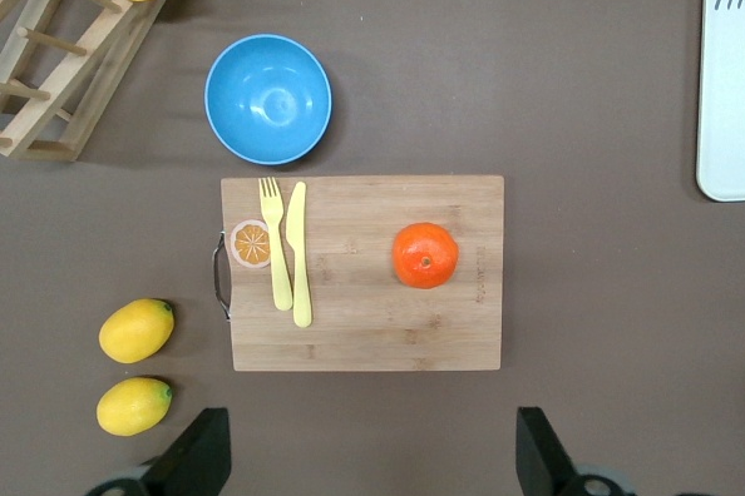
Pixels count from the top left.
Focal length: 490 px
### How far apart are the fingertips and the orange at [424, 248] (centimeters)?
~35.4 cm

